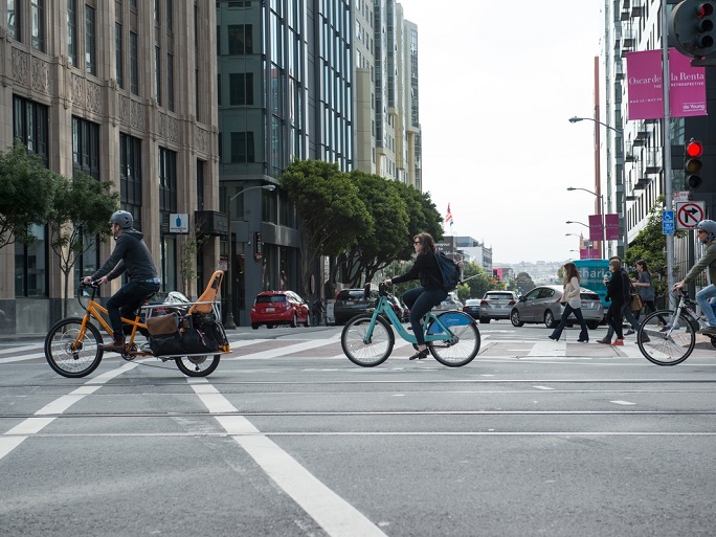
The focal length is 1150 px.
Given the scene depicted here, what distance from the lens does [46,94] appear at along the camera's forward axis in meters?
37.1

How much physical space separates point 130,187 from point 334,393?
35087 millimetres

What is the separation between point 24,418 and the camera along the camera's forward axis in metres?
8.83

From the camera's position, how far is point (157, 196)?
46568 mm

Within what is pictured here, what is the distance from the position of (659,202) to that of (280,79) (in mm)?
25717

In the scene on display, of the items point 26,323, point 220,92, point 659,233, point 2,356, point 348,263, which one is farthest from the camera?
point 348,263

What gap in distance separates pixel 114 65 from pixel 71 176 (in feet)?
19.3

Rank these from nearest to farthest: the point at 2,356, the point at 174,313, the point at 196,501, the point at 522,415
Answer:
the point at 196,501, the point at 522,415, the point at 174,313, the point at 2,356

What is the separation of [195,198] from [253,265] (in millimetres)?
9651

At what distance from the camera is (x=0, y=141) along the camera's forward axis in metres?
33.6

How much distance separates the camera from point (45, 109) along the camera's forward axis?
3762cm

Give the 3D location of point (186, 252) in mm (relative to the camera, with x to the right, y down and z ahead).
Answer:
(-7168, -658, 48123)

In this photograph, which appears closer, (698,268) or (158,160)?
(698,268)

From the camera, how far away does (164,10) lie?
160 ft

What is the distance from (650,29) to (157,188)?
32569 mm

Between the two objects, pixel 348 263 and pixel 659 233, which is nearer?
pixel 659 233

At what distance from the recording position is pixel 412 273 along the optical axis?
1408 cm

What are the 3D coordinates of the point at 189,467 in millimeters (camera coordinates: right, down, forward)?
(-923, 1093, 6312)

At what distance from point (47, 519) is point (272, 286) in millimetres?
59615

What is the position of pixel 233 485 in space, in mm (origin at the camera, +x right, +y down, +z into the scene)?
(-617, 1078, 5712)

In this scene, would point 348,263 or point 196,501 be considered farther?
point 348,263

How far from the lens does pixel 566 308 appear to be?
71.7 ft

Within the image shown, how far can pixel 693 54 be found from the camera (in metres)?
12.8
